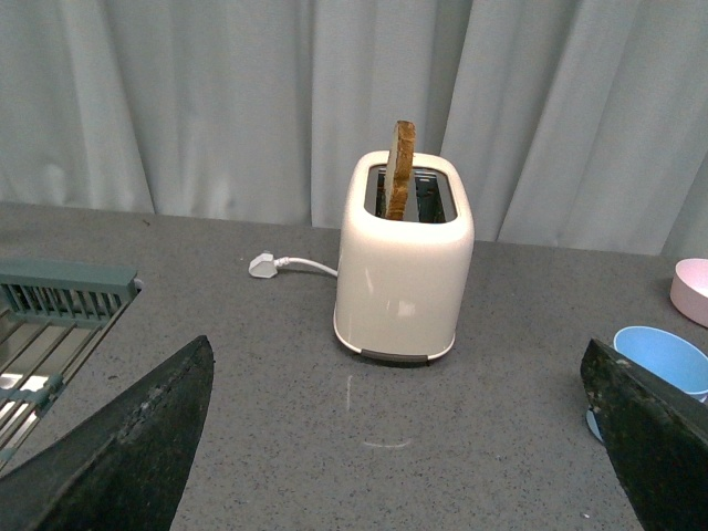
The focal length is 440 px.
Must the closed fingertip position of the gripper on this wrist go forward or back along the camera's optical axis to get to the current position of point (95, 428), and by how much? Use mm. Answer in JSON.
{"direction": "back", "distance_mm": 33}

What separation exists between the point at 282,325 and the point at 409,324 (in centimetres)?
16.3

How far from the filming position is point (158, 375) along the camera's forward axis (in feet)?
0.27

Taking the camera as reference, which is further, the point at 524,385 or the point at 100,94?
the point at 100,94

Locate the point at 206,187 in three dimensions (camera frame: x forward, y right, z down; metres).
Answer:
(0.726, -0.242, -0.139)

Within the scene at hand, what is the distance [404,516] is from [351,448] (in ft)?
0.24

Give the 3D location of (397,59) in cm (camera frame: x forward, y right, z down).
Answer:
(58.6, 5.9, -28.4)

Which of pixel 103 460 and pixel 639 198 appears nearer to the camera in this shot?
pixel 103 460

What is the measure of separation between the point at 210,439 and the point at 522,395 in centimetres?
31.0

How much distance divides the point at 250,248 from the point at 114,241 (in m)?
0.21

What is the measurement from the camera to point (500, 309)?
57.6 cm

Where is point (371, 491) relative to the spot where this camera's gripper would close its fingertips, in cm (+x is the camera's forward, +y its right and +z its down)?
(26.1, 0.4, 16.3)

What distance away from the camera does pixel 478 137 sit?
0.63m

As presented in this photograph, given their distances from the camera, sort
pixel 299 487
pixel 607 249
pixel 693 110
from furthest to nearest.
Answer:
pixel 607 249
pixel 693 110
pixel 299 487

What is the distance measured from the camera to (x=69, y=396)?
0.43 m

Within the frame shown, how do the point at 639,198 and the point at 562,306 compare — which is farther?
the point at 639,198

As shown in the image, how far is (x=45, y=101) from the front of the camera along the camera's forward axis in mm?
662

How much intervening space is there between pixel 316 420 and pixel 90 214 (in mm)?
576

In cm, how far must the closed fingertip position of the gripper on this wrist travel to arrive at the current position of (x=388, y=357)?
37.5

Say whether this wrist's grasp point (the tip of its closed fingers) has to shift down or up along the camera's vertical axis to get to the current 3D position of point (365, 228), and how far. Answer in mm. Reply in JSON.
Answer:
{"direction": "up", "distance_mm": 58}

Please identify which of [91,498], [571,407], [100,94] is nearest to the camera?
[91,498]

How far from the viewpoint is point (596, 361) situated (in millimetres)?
94

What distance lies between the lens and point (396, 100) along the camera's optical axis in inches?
24.21

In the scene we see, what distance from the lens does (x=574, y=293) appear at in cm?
61.5

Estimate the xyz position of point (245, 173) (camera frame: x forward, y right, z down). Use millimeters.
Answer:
(705, -173, -158)

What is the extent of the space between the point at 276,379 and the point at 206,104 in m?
0.43

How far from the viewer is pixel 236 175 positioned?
2.324ft
